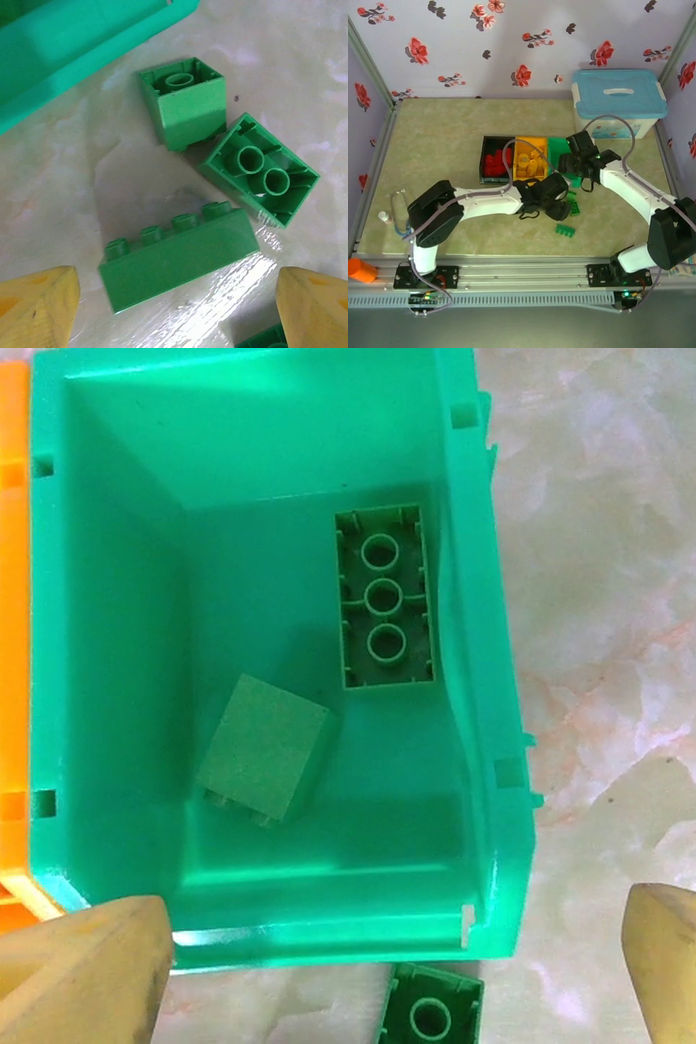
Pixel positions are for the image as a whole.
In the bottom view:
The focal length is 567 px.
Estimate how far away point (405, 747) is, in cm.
20.8
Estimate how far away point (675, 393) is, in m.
0.215
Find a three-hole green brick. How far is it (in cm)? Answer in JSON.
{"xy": [385, 598], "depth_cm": 19.8}
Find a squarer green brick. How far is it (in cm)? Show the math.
Location: (261, 747)
Edge pixels: (239, 804), (287, 692)
Span in the image = sqrt((287 - 239)^2 + (804 - 692)^2) = 122 px
Actual span ≈ 3.8 cm
Depth = focal length * actual span / span in the image = 567 * 3.8 / 122 = 17.7 cm
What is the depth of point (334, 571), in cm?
21.8
